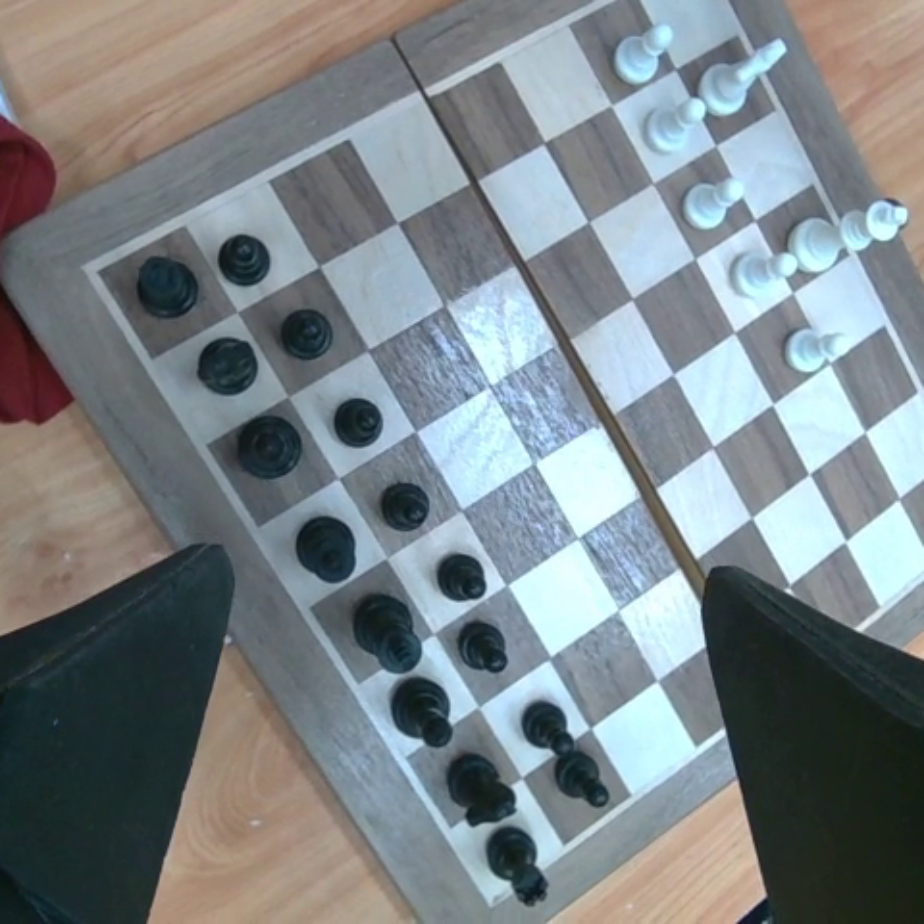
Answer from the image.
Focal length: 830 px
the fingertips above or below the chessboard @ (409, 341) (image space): below
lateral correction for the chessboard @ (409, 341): left 2.1 centimetres
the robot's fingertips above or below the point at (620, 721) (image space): above
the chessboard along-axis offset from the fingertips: 12.6 centimetres
